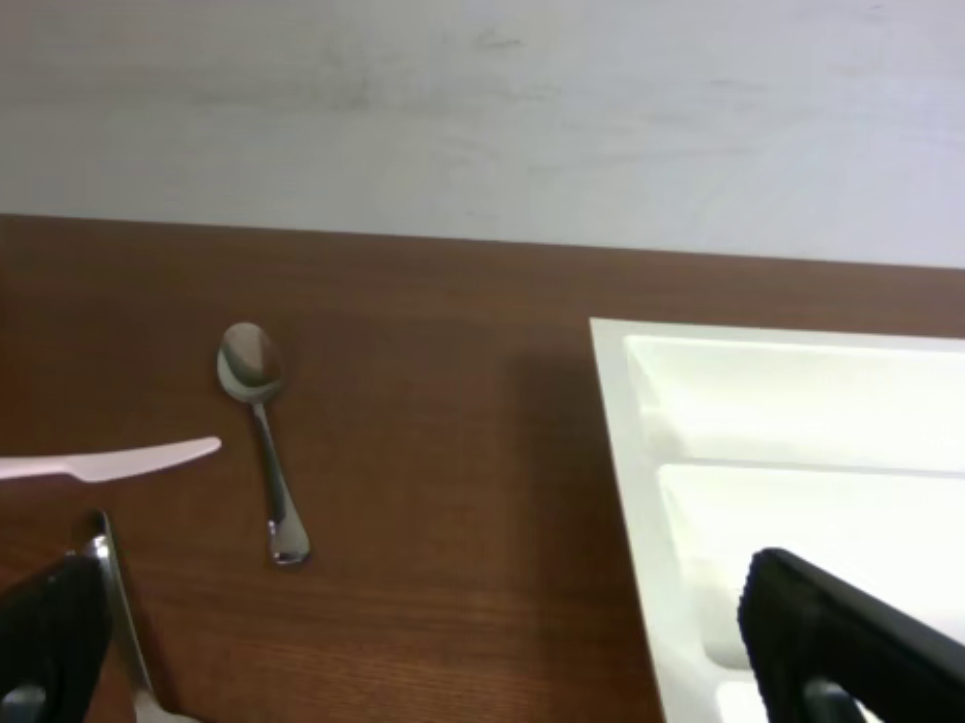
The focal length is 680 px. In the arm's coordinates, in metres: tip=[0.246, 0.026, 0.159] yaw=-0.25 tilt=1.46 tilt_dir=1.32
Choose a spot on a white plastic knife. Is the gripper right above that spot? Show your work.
White plastic knife: at (46, 469)
Going straight down, the gripper lands: below the image
Gap right in the image ≈ -0.208 m
Gap up in the image ≈ 0.209 m
Image right, in the arm's axes = (cos(yaw), sin(yaw)) = (cos(-0.25), sin(-0.25)) = (0.969, -0.247)
Image up, in the arm's axes = (-sin(yaw), cos(yaw)) = (0.247, 0.969)
Move = gap right × image right + gap up × image up = -0.208 × (0.969, -0.247) + 0.209 × (0.247, 0.969) = (-0.150, 0.254) m
New position = tip + move = (0.246, 0.026) + (-0.150, 0.254) = (0.096, 0.280) m
Distance to move = √((-0.150)² + 0.254²) = 0.295 m
Lined up (within 0.02 m)? 0.295 ≥ 0.02, so no
